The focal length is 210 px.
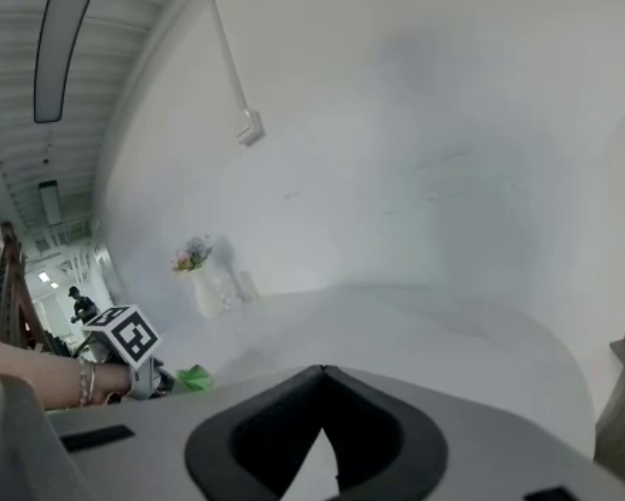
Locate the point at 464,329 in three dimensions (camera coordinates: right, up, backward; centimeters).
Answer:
(22.9, -11.9, -26.7)

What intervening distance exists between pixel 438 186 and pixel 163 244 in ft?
4.829

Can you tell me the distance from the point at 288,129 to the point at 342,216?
1.013 feet

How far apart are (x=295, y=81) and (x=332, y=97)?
0.451 feet

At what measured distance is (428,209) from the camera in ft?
1.538

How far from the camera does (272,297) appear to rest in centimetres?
78.2

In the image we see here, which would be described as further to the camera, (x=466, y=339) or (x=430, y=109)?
(x=430, y=109)

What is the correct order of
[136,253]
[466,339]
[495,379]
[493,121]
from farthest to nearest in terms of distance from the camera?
[136,253] → [493,121] → [466,339] → [495,379]

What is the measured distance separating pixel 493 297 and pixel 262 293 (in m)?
0.782

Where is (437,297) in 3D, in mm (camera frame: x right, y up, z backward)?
(252, -93, -384)

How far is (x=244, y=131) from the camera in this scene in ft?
2.047

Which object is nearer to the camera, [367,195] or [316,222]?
[367,195]

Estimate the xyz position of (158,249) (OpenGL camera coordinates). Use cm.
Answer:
(-105.6, 2.0, -129.6)

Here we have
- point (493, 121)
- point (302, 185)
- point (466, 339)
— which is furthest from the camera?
point (302, 185)

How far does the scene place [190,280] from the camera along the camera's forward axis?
1141mm

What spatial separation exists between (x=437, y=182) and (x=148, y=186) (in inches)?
60.65

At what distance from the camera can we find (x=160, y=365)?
0.251 meters

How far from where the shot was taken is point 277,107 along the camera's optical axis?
0.594 meters

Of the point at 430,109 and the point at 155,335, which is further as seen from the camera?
the point at 430,109

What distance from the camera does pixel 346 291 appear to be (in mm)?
595

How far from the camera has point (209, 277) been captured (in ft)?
2.692

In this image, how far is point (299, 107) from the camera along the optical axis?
1.834 feet

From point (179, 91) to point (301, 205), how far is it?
0.880 metres
